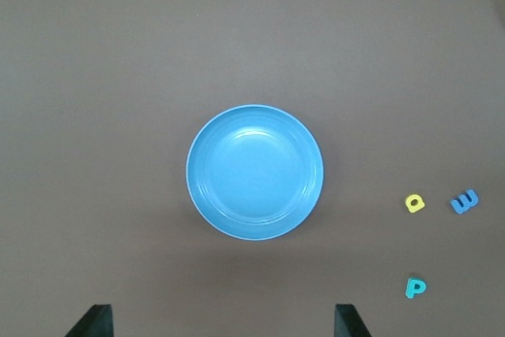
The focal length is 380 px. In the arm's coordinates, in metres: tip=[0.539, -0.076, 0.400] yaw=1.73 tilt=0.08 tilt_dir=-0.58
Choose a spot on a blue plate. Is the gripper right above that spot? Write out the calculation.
Blue plate: pixel (255, 163)
Where the gripper would land: (256, 172)
Gap right in the image ≈ -0.001 m
Gap up in the image ≈ 0.013 m
Image right, in the arm's axes = (cos(yaw), sin(yaw)) = (cos(1.73), sin(1.73)) = (-0.159, 0.987)
Image up, in the arm's axes = (-sin(yaw), cos(yaw)) = (-0.987, -0.159)
Move = gap right × image right + gap up × image up = -0.001 × (-0.159, 0.987) + 0.013 × (-0.987, -0.159) = (-0.013, -0.003) m
New position = tip + move = (0.539, -0.076) + (-0.013, -0.003) = (0.526, -0.079) m
Length of the move = √((-0.013)² + (-0.003)²) = 0.013 m
Lined up (within 0.02 m)? 0.013 < 0.02, so yes
